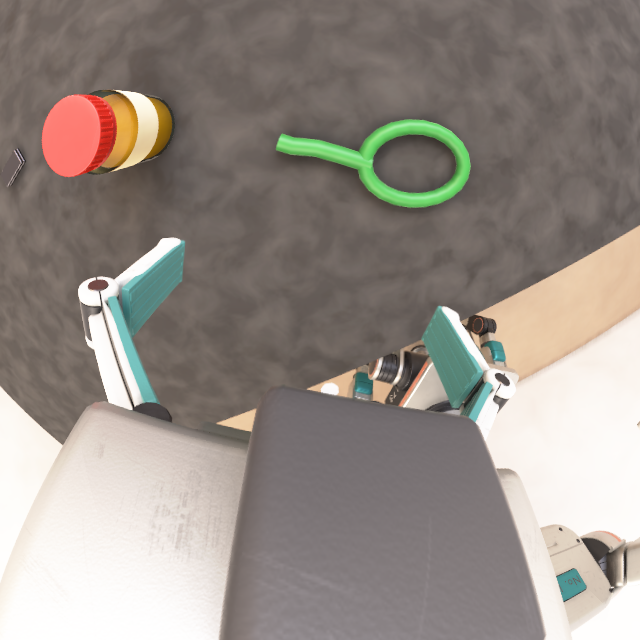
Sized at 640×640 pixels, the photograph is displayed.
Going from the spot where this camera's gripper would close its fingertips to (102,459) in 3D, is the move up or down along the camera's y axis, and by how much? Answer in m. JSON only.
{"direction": "down", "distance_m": 0.038}

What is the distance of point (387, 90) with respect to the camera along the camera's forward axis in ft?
0.844

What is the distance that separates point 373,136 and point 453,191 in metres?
0.103

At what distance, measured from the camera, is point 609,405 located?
109.0 cm

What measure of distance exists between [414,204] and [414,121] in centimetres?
8.8

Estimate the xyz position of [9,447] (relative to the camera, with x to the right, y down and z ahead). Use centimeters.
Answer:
(-174.6, 71.7, 107.7)

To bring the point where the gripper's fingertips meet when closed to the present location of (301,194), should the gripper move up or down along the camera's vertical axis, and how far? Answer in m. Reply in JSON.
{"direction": "up", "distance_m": 0.117}

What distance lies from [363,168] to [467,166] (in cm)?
11.3

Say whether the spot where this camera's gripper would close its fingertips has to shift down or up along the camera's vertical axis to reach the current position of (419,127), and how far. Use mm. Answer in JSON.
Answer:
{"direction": "up", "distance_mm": 174}

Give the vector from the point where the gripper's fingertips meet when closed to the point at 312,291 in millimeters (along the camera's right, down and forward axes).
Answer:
(-4, -19, 211)

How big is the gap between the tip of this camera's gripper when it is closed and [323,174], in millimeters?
191

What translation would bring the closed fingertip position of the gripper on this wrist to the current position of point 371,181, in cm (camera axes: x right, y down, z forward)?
(5.6, -12.3, 12.4)

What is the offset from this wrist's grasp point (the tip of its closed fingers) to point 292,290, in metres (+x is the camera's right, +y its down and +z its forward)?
(-0.028, -0.020, 0.210)

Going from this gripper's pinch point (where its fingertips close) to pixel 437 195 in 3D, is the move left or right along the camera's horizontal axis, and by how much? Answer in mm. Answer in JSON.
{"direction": "right", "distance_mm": 129}

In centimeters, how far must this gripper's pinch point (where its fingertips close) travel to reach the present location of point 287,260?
19.8

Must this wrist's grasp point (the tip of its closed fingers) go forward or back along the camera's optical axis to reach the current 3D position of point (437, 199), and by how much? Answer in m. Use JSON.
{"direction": "forward", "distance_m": 0.133}

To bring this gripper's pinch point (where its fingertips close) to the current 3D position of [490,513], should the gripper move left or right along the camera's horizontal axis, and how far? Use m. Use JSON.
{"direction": "right", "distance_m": 0.023}

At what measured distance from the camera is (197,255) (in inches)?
13.90

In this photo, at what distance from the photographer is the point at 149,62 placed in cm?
22.5

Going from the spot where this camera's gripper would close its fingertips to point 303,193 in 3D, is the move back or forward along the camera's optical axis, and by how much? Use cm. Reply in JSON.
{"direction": "forward", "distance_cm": 14.6}
